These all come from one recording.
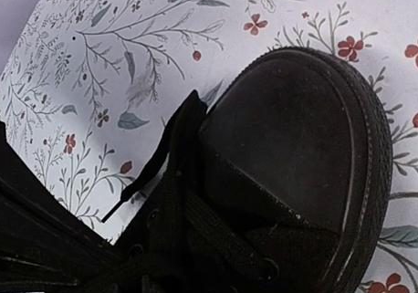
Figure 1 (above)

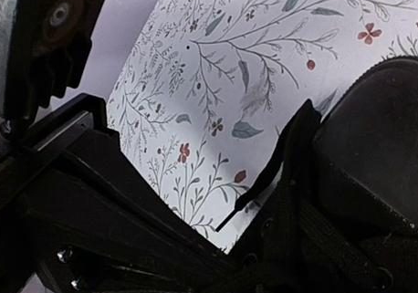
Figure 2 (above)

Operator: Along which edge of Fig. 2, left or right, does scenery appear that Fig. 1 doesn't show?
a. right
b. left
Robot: b
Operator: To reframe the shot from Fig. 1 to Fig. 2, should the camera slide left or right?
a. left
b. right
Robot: a
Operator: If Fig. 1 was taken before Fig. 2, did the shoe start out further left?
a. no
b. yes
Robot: b
